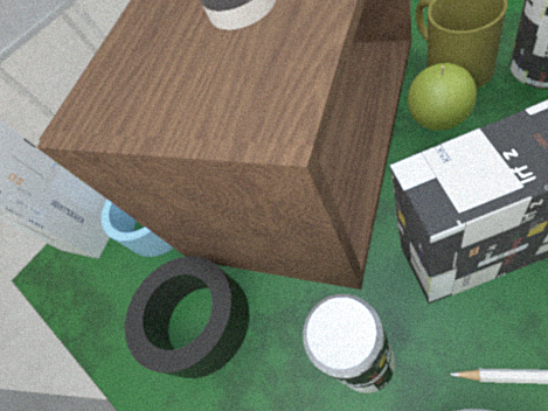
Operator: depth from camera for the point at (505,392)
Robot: It's about 310 millimeters away.
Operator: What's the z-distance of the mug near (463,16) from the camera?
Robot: 471 millimeters or so.
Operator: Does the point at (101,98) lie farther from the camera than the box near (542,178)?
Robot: Yes
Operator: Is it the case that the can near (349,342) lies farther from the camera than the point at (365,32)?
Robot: No
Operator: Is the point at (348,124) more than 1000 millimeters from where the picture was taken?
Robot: No
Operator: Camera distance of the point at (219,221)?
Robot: About 333 millimeters.
